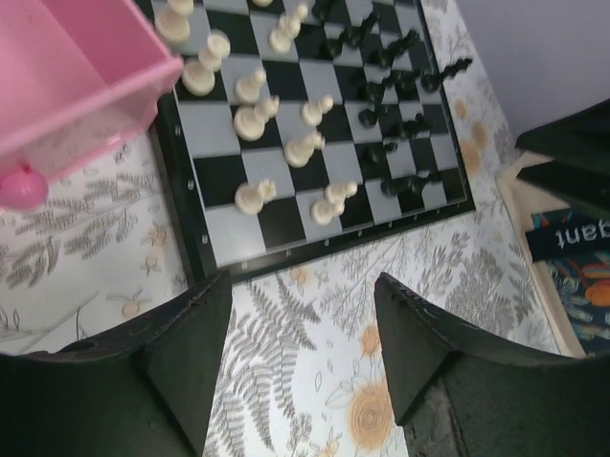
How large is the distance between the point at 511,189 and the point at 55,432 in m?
0.468

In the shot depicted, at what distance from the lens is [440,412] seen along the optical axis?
7.7 centimetres

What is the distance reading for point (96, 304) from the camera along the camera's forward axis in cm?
19.0

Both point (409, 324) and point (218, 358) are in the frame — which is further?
point (218, 358)

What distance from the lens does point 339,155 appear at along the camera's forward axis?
27.6cm

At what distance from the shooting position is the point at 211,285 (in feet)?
0.401

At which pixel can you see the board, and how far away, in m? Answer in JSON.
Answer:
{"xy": [226, 234], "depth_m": 0.217}

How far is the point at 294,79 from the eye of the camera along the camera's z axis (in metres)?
0.263

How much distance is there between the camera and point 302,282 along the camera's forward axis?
0.853ft

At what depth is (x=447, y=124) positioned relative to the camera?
35.9 centimetres

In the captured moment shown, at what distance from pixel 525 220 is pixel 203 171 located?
37.2 centimetres

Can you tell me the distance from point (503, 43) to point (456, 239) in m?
0.285

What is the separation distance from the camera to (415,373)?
0.309 feet

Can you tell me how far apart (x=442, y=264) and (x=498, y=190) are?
14.1 centimetres

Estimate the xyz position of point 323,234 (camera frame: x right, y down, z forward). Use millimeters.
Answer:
(12, 4, 256)

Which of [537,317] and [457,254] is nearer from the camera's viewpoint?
[457,254]

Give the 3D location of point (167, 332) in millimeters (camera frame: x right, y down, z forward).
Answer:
(-31, 24, 85)

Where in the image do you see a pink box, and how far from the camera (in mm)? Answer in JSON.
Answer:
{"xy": [65, 76], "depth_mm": 199}

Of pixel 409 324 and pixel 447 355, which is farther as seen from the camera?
pixel 409 324
